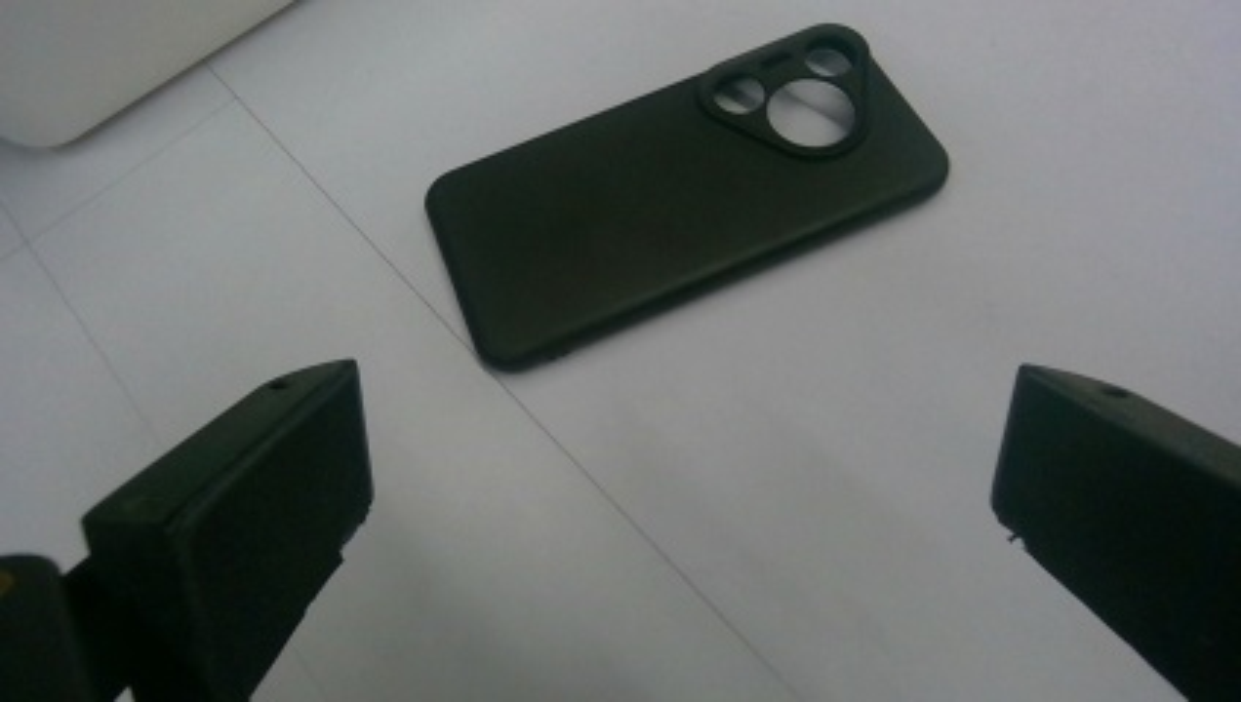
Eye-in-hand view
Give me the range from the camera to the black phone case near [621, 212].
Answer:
Depth: 20.7 cm.
